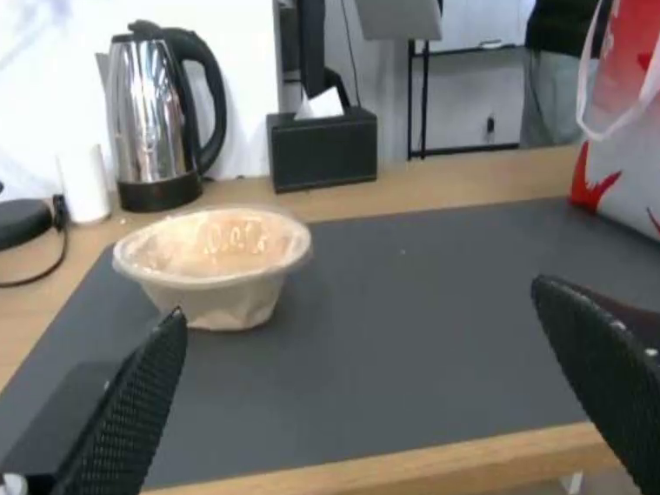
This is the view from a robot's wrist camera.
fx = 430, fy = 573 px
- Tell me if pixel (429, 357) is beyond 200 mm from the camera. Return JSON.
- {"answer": true}
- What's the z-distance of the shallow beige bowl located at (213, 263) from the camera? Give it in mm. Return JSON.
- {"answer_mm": 473}
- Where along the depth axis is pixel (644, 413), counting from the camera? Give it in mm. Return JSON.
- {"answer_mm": 84}
